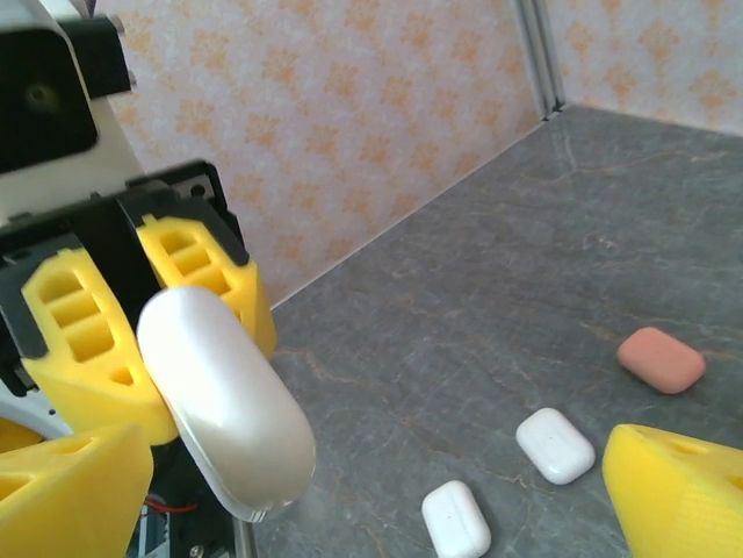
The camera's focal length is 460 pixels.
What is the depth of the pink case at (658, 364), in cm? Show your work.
Actual size ≈ 4.6 cm
Endpoints: (646, 383), (675, 338)
Apparent size = √((675 − 646)² + (383 − 338)²) = 54 px
Distance from the camera = focal length × actual size / apparent size = 460 × 4.6 / 54 = 39.2 cm
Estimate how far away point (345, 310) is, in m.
0.638
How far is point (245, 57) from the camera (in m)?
0.633
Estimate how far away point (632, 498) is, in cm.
8.5
